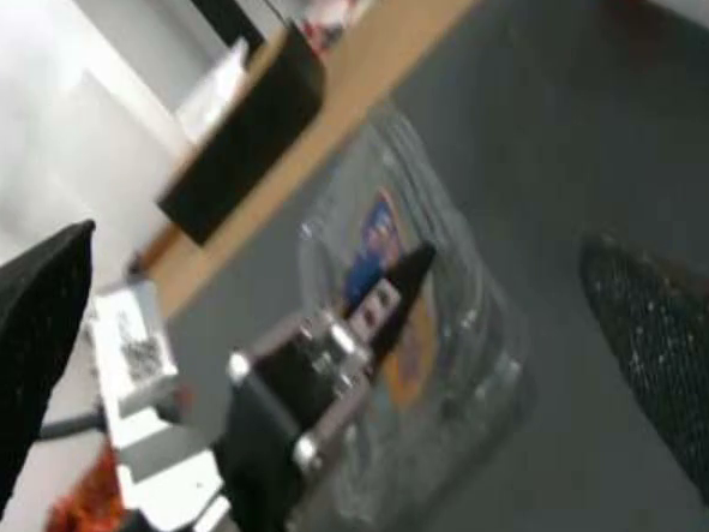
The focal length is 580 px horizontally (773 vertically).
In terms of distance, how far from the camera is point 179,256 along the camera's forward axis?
806 millimetres

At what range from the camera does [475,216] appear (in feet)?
1.184

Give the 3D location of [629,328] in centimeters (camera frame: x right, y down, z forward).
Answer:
(5.0, 0.8, 11.4)

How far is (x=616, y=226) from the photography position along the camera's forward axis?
28.1cm

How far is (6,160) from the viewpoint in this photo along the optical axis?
2.789 ft

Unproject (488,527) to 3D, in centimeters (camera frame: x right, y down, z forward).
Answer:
(5.3, 7.9, 24.9)

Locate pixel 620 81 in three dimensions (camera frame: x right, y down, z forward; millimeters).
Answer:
(143, -75, 328)

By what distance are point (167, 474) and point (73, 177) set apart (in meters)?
0.777

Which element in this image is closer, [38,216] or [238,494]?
[238,494]

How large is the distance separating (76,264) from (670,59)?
30.4cm

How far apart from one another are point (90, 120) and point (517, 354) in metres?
0.733

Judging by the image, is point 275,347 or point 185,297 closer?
point 275,347

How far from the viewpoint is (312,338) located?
0.219 metres

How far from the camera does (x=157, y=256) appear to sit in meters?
0.878

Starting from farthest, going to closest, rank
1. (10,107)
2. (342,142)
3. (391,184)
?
(10,107)
(342,142)
(391,184)

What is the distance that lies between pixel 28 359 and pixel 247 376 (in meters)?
0.114

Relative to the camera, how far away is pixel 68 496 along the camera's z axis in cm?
56.3

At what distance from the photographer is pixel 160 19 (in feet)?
2.907

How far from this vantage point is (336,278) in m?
0.435

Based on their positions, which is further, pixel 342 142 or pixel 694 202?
pixel 342 142

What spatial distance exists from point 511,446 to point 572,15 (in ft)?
0.783

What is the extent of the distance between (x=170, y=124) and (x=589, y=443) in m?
0.725

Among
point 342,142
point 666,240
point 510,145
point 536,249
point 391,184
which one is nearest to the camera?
point 666,240
